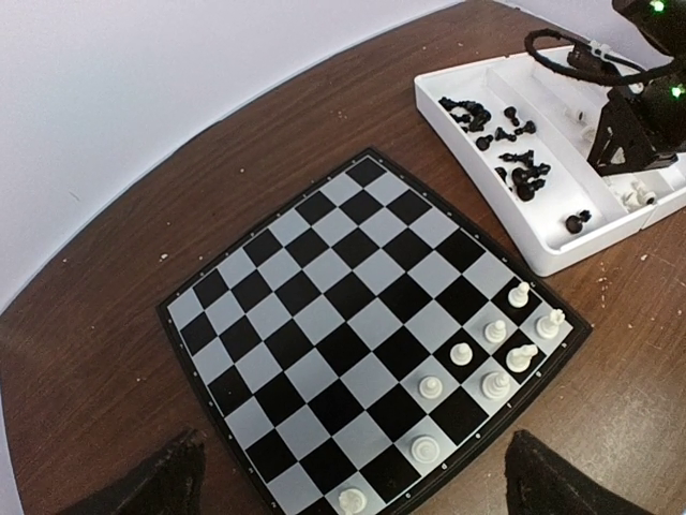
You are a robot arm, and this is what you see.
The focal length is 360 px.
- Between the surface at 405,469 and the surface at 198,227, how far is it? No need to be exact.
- 326 millimeters.
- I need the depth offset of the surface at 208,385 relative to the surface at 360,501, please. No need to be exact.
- 63 millimeters.
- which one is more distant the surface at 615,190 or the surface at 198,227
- The surface at 198,227.
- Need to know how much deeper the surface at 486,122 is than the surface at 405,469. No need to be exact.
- 157 millimeters.
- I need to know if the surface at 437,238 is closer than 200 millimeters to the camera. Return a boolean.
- False
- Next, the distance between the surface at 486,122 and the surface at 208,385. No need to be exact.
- 396 millimeters.
